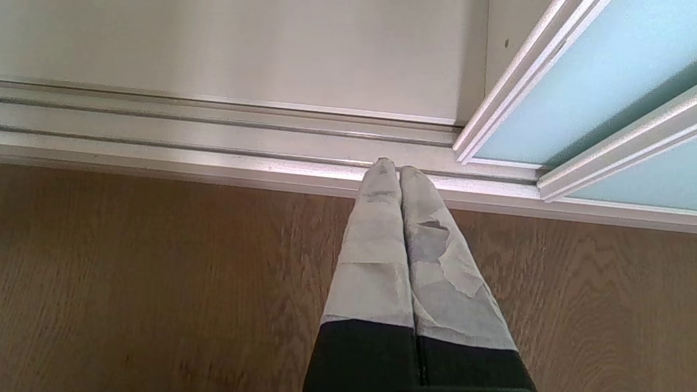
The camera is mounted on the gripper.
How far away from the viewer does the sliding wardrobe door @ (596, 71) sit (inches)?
12.5
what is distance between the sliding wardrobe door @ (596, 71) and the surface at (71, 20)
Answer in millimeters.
649
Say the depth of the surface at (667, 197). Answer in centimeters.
48.8
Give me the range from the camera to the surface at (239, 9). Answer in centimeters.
60.4
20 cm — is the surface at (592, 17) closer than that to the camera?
No.
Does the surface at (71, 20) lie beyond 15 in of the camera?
Yes.
